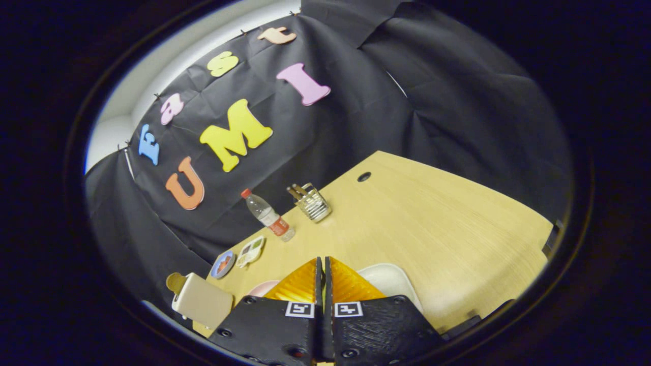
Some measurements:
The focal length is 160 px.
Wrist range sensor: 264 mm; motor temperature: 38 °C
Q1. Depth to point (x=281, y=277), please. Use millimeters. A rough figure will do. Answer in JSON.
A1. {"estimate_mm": 360}

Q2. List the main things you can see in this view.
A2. Table, bottle, utensil holder, colourful letters, black curtain, gripper

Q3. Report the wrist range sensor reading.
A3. The wrist range sensor reads 264 mm.

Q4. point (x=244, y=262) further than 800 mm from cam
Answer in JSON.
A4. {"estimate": false}

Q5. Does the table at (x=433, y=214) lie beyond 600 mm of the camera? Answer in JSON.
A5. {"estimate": false}

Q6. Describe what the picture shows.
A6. A fisheye view shows a gripper in front of a light wooden table with a bottle and a holder of utensils on it, and colourful letters on a black curtain behind.

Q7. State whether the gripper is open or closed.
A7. The gripper looks closed, or very nearly so.

